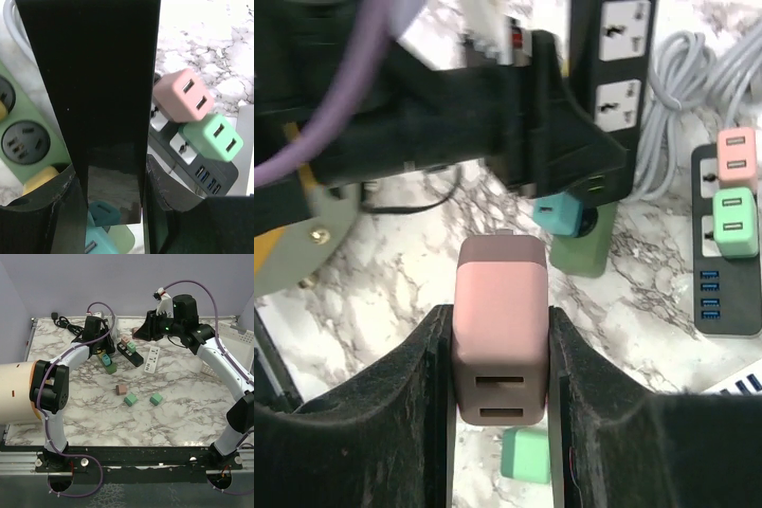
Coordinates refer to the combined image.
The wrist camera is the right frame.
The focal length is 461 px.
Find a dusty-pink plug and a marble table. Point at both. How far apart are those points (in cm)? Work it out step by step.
Dusty-pink plug: pixel (501, 355), depth ≈ 12.0 cm
Marble table: pixel (386, 270), depth ≈ 55.2 cm
Offset across the image ≈ 15.5 cm
Depth offset = 55.2 - 12.0 = 43.2 cm
Total distance = √(offset across the image² + depth offset²) = √(15.5² + 43.2²) = 45.9 cm
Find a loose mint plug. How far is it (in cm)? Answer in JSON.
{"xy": [525, 456], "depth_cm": 39.7}
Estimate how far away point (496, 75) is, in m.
0.258
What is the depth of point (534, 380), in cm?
12.3
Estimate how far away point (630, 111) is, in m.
0.322
